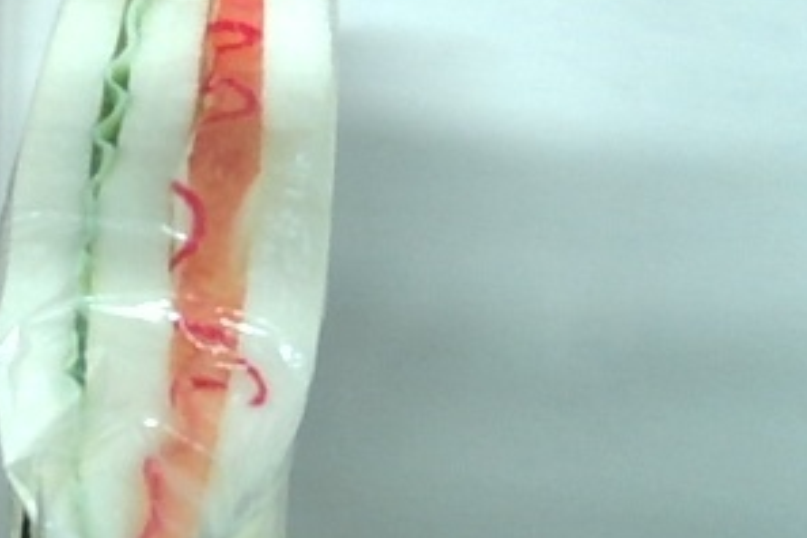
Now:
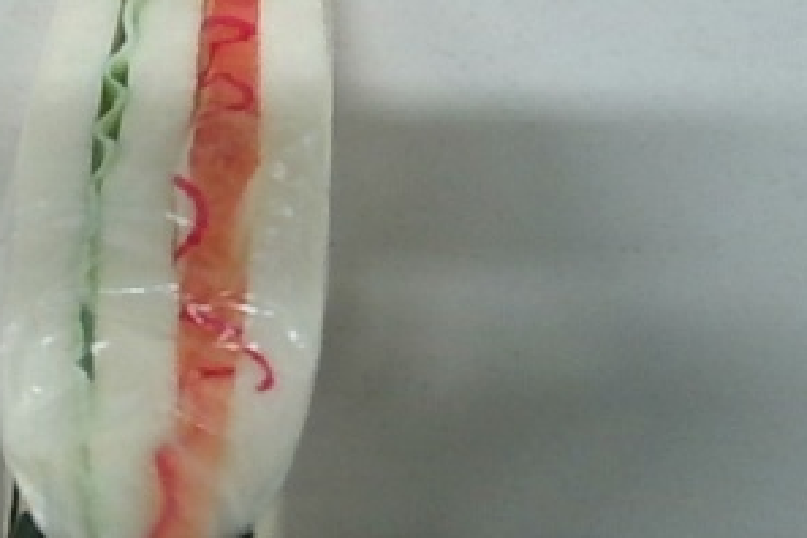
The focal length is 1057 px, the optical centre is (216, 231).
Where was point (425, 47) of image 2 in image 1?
[723, 177]
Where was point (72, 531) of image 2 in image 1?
moved
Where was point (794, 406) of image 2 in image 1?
out of view
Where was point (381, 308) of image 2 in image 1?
[670, 339]
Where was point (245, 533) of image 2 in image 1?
on the gripper
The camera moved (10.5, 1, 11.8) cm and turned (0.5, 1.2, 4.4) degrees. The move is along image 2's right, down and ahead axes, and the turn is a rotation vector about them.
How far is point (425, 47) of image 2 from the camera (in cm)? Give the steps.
Same point in image 1: (723, 177)
Lens distortion: small
Without the rotation = (723, 177) rotated by (-0.5, -1.2, -4.4) degrees = (691, 149)
Shift in x = 691 - 425 = 266 px
Pixels from centre = 691 - 216 = 475 px
Depth = (focal length · move right - pixels from centre · move ahead) / shift = (1057 · 10.5 - 475 · 11.8) / 266 = (11098.5 - 5605) / 266 = 5493.5 / 266 = 20.7 cm
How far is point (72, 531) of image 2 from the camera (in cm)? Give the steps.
Same point in image 1: it moved, so can't triangulate
Estimated depth ≈ 14.1 cm
